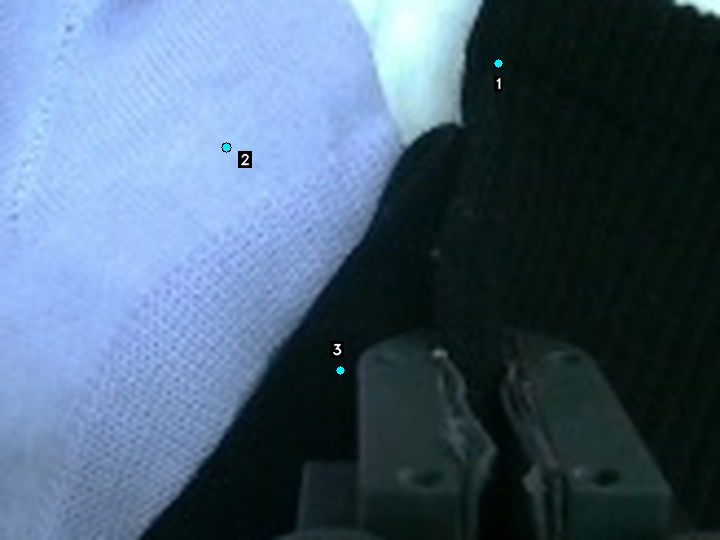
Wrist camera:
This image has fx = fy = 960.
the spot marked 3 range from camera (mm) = 95
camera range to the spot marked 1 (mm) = 113
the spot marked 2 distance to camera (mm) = 120
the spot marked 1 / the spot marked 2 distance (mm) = 35
